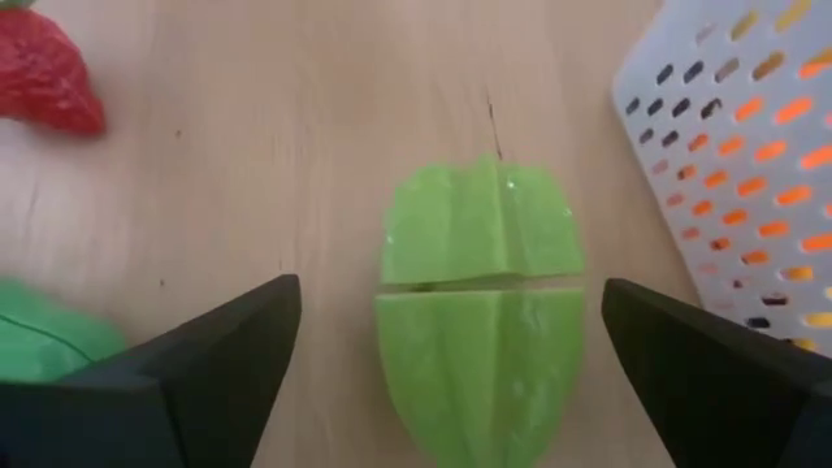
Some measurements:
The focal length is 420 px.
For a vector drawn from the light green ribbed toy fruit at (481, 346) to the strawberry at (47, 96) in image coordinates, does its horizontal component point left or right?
left

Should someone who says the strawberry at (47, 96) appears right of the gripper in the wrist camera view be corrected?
yes

